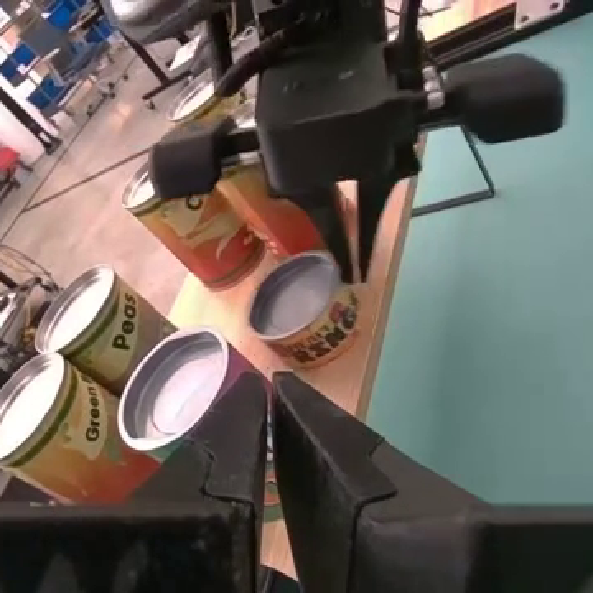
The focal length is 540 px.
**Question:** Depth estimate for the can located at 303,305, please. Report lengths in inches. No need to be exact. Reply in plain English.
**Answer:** The z-distance from the camera to the can located at 303,305 is 12 in.

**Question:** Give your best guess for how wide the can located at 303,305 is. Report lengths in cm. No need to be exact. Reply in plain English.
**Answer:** Width-wise, the can located at 303,305 comes in at 5 cm.

